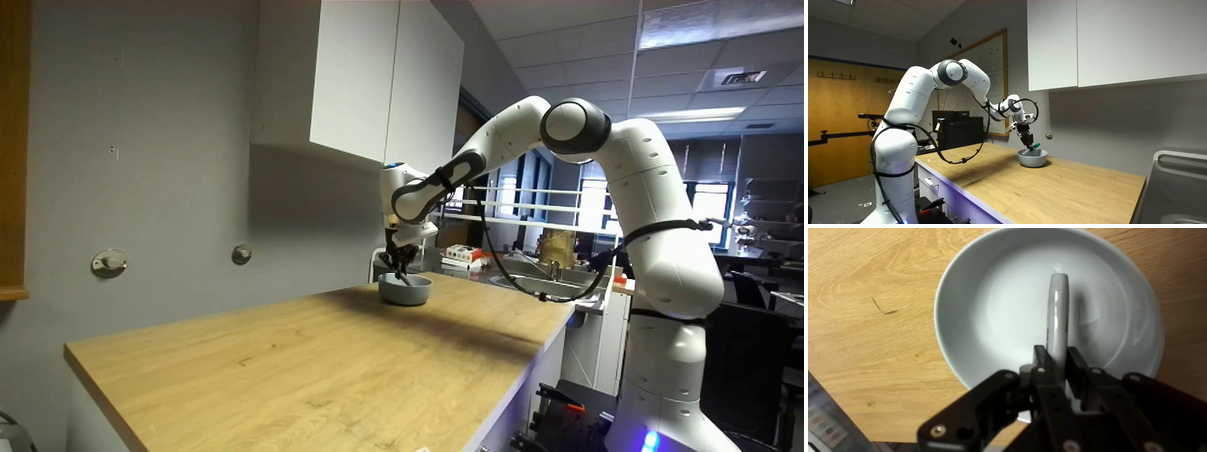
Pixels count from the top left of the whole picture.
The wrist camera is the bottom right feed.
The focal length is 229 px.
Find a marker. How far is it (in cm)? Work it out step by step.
Pixel: (1058, 306)
Opposite edges: (1056, 363), (1059, 273)
Span in pixels = sqrt((1059 - 1056)^2 + (363 - 273)^2) = 90 px
True span: about 6.1 cm
Distance = focal length * true span / span in pixels = 229 * 6.1 / 90 = 15.5 cm
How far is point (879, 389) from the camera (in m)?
0.40
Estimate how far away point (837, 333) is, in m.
0.35
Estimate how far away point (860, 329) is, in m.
0.33
